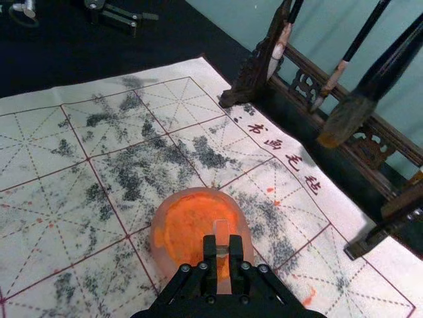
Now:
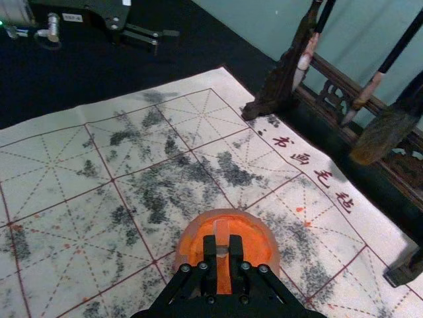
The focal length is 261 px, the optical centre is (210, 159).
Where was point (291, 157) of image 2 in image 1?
[265, 142]
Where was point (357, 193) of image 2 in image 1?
[324, 176]
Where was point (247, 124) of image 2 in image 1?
[224, 112]
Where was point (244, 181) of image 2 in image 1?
[219, 163]
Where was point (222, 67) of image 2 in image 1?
[201, 57]
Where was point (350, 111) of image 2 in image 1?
[318, 98]
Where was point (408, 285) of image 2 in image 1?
[364, 257]
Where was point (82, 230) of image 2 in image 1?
[55, 206]
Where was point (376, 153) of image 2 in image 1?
[340, 136]
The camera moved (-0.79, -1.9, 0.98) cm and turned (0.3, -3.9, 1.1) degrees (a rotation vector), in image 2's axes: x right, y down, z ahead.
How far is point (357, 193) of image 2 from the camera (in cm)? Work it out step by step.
In image 1: (324, 176)
Lens distortion: small
With the camera's turn undone = (324, 176) rotated by (-0.3, 3.9, -1.1) degrees = (346, 176)
Shift in y = 176 − 193 = -17 px
Pixels from centre = 176 − 159 = 17 px
Depth = (focal length × move down − pixels from centre × move ahead) / shift = (261 × (-1.9) − 17 × 0.98) / (-17) = (-495.9 − 16.66) / (-17) = -512.56 / (-17) = 30.2 cm
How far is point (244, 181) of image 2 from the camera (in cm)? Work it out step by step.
In image 1: (219, 163)
Lens distortion: small
With the camera's turn undone = (219, 163) rotated by (-0.3, 3.9, -1.1) degrees = (237, 164)
Shift in y = 164 − 181 = -17 px
Pixels from centre = 164 − 159 = 5 px
Depth = (focal length × move down − pixels from centre × move ahead) / shift = (261 × (-1.9) − 5 × 0.98) / (-17) = (-495.9 − 4.9) / (-17) = -500.8 / (-17) = 29.5 cm
